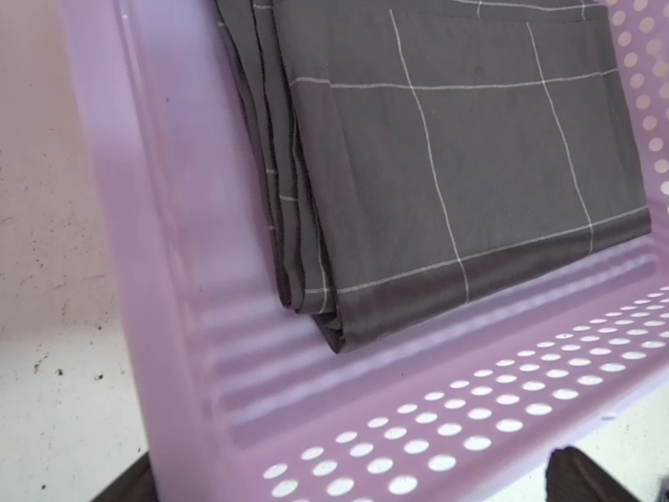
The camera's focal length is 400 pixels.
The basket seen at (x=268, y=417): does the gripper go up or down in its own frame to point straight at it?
down
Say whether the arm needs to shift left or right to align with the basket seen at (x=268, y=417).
left
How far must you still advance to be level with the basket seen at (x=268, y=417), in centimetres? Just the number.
5.7
